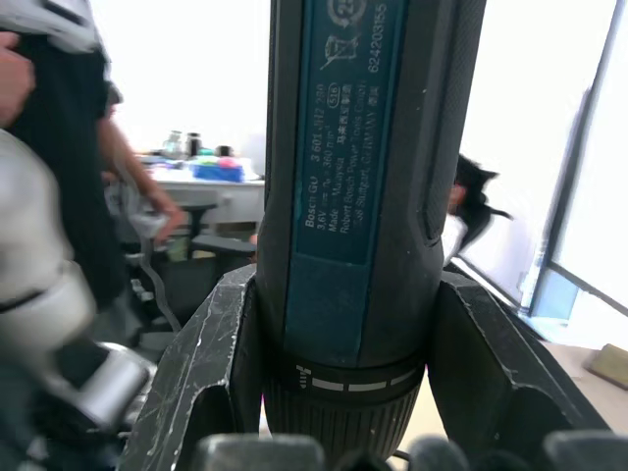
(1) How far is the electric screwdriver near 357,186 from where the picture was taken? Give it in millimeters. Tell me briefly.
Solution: The depth of the electric screwdriver near 357,186 is 61mm.
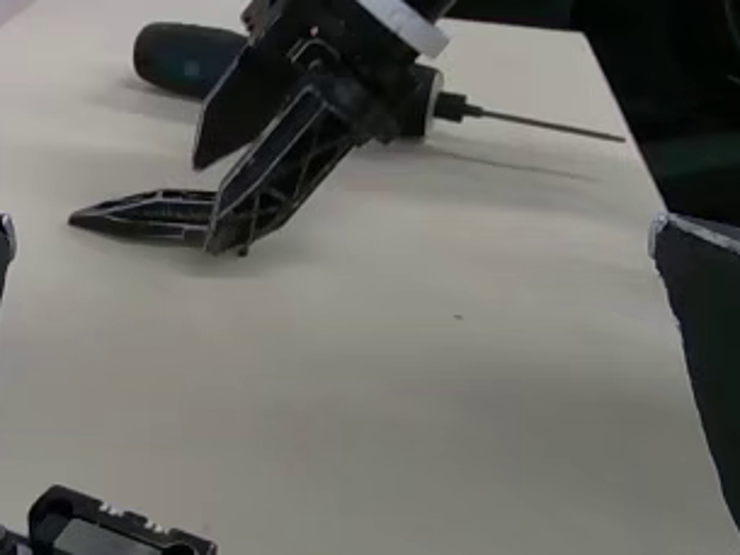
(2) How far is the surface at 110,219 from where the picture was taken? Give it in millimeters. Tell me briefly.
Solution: The depth of the surface at 110,219 is 371mm.
